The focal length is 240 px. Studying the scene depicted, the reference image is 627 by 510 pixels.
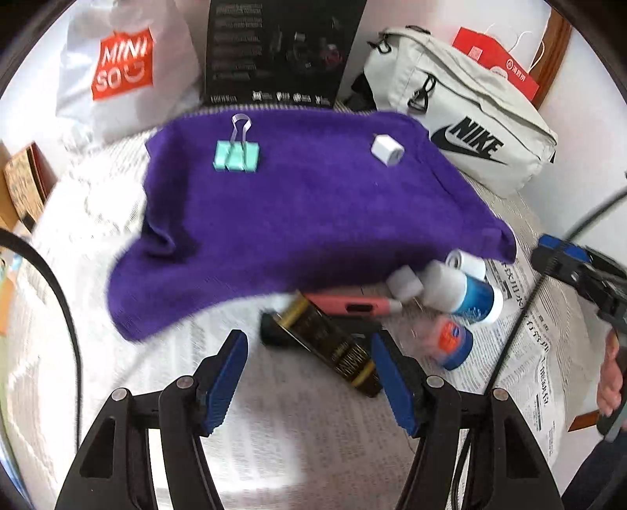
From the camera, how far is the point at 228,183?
19.9 cm

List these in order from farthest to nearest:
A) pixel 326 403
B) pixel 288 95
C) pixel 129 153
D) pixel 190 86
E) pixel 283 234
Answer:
pixel 288 95
pixel 190 86
pixel 129 153
pixel 283 234
pixel 326 403

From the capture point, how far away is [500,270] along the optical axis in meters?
0.221

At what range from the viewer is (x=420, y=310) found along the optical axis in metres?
0.175

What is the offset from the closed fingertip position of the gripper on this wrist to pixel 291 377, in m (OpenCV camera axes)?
(-0.011, 0.028, 0.005)

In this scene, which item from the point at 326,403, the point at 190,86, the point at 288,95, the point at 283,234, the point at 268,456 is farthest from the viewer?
the point at 288,95

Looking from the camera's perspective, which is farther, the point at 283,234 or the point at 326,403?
the point at 283,234

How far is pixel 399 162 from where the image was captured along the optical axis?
0.894ft

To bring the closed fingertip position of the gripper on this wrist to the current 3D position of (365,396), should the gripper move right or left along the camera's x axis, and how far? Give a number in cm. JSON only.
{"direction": "right", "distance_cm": 3.5}

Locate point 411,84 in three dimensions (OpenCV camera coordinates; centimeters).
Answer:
(14.6, -27.0, 24.5)

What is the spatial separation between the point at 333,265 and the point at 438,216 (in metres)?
0.163

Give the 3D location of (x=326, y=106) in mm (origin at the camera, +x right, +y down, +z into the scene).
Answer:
(27, -275, 330)

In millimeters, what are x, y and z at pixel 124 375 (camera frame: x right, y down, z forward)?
(-120, 66, 110)

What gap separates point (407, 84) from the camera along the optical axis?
248mm

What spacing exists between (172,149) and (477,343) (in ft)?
1.101

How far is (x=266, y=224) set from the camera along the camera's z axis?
183 millimetres

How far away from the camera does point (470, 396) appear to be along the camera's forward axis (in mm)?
65

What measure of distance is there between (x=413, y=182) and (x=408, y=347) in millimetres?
197

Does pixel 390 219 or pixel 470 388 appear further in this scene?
pixel 390 219

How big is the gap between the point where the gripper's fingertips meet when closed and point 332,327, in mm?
14

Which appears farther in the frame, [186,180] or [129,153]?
[129,153]

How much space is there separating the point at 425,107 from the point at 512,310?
0.965 feet

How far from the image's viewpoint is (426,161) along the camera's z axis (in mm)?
277

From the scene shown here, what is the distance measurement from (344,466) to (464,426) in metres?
0.086

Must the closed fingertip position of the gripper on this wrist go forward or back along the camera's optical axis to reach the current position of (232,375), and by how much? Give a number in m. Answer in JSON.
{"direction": "back", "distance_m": 0.041}

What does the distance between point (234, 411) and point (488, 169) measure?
454 mm

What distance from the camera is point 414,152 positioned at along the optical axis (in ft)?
0.936
